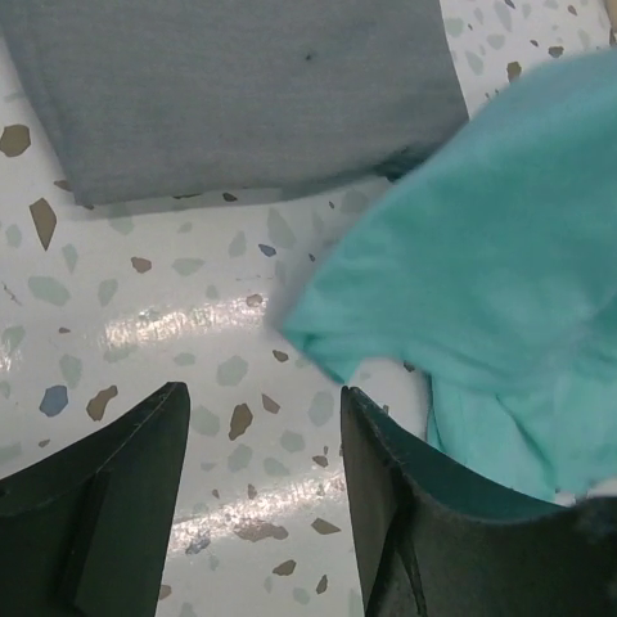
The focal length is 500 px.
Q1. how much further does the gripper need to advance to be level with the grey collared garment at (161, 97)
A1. It's 7.0 inches.

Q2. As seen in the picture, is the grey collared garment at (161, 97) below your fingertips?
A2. Nope.

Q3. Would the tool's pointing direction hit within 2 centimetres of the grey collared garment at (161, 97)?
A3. nope

